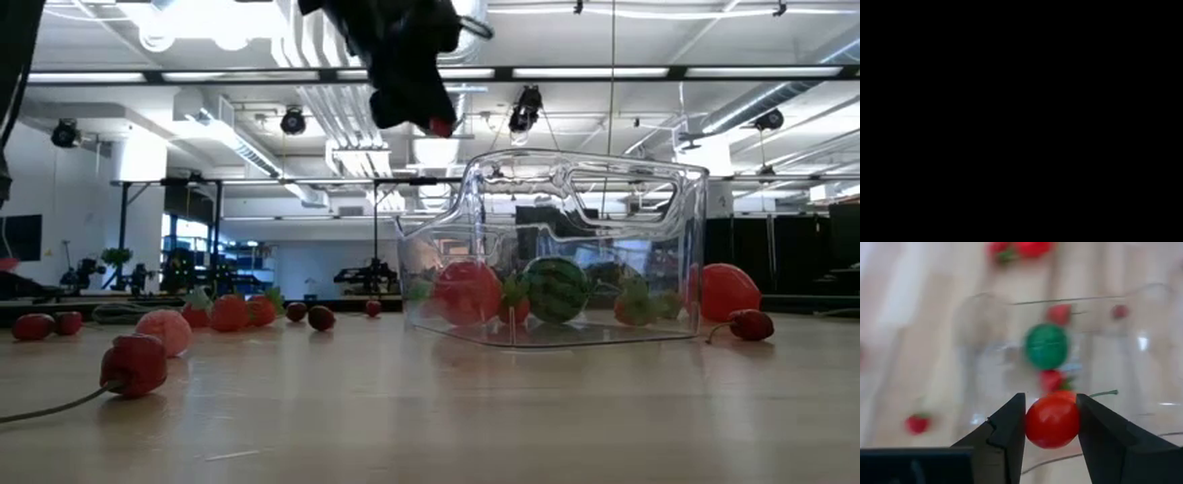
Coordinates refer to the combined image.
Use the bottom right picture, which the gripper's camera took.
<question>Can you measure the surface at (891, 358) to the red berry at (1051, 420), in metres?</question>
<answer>Approximately 0.272 metres</answer>
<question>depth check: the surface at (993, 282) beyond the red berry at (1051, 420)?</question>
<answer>Yep</answer>
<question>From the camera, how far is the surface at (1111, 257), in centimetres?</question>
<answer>Approximately 38.1 centimetres</answer>
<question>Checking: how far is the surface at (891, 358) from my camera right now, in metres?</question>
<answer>Approximately 0.290 metres</answer>
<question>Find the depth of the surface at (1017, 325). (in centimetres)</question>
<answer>Approximately 32.5 centimetres</answer>
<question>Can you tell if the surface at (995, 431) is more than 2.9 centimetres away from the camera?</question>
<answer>Yep</answer>
